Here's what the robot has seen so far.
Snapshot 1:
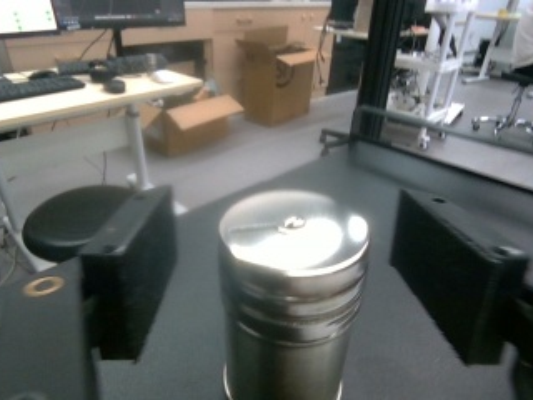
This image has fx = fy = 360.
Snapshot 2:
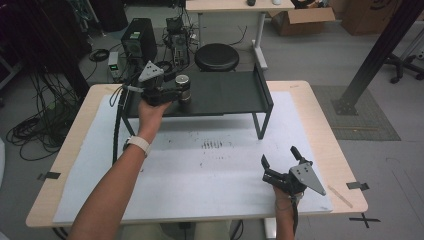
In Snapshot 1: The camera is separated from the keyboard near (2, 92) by 1075 millimeters.
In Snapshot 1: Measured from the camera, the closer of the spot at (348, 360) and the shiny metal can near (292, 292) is the shiny metal can near (292, 292).
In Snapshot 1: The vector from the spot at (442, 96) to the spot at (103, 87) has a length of 2626 millimeters.
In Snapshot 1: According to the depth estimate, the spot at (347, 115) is 3015 millimeters from the camera.
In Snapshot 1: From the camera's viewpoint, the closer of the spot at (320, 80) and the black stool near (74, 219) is the black stool near (74, 219).
